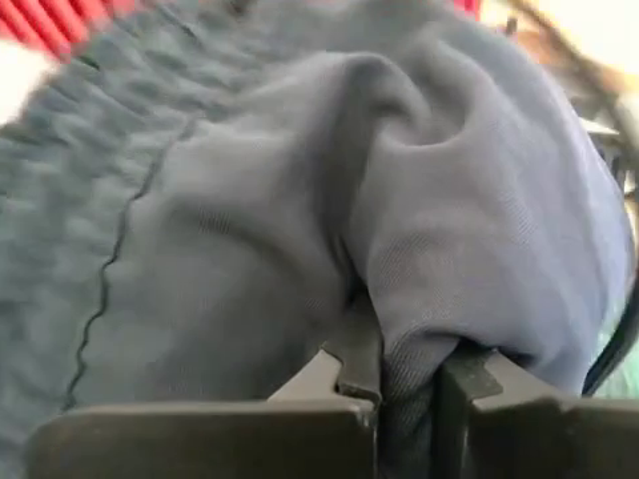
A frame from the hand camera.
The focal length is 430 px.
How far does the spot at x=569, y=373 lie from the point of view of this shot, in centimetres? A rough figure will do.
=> Roughly 8 centimetres.
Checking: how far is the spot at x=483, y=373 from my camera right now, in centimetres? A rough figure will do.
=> Roughly 6 centimetres.
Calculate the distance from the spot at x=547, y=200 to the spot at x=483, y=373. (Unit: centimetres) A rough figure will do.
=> Roughly 4 centimetres.
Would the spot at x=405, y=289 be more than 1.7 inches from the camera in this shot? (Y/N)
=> Y.
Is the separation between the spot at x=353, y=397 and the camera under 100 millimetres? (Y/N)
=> Y.
